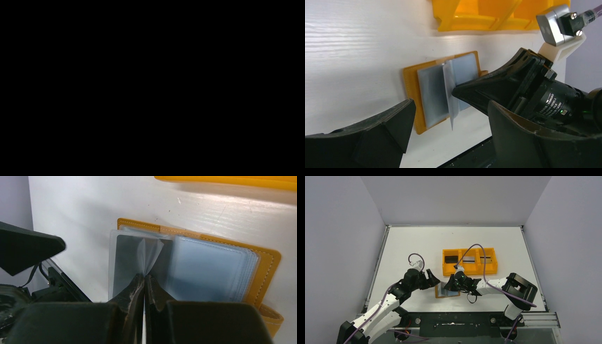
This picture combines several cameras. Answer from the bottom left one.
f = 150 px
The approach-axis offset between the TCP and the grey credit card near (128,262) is 0.9 centimetres.
